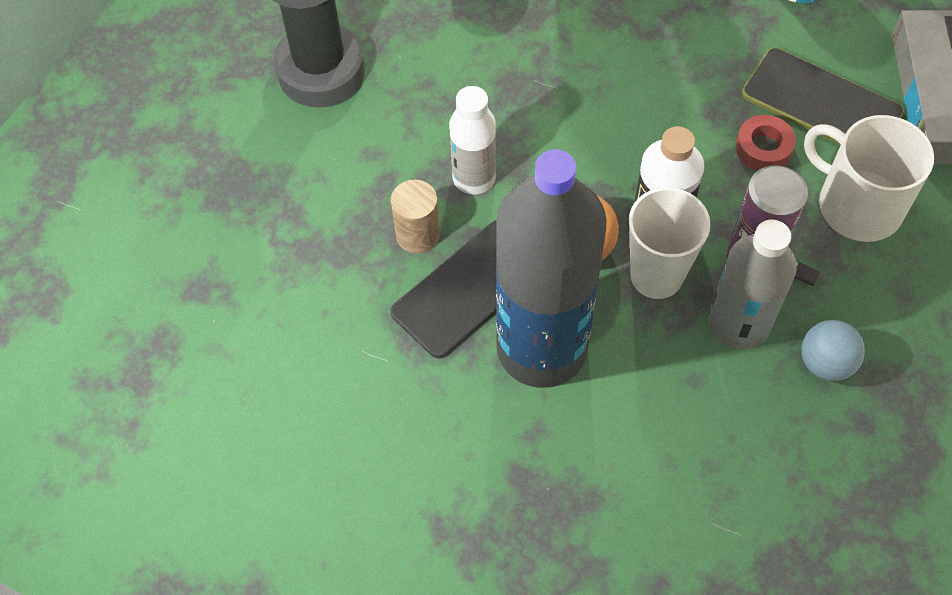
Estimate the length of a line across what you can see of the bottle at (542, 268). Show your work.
Actual size ≈ 8.5 cm
Edges: (496, 268), (599, 268)
Size in the image = 599 − 496 = 103 px
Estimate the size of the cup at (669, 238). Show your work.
Actual size ≈ 11.0 cm
Edges: (669, 187), (669, 296)
Size in the image = 296 − 187 = 109 px
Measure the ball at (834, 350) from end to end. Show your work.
Actual size ≈ 5.5 cm
Edges: (802, 350), (864, 350)
Size in the image = 864 − 802 = 62 px
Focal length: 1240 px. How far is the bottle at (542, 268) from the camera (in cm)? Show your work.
Distance from the camera = focal length × actual size ÷ size in the image = 1240 × 8.5 ÷ 103 = 102.3 cm
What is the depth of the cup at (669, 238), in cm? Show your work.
Distance from the camera = focal length × actual size ÷ size in the image = 1240 × 11.0 ÷ 109 = 125.1 cm
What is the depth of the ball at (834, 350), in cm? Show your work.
Distance from the camera = focal length × actual size ÷ size in the image = 1240 × 5.5 ÷ 62 = 110.0 cm
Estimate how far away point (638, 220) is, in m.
1.172
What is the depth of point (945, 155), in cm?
127.1
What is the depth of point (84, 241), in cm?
125.8
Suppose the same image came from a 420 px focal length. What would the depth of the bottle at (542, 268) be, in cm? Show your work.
Distance from the camera = focal length × actual size ÷ size in the image = 420 × 8.5 ÷ 103 = 34.7 cm
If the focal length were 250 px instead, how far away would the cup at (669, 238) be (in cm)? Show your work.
Distance from the camera = focal length × actual size ÷ size in the image = 250 × 11.0 ÷ 109 = 25.2 cm
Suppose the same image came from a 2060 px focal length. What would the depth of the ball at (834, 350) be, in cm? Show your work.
Distance from the camera = focal length × actual size ÷ size in the image = 2060 × 5.5 ÷ 62 = 182.7 cm
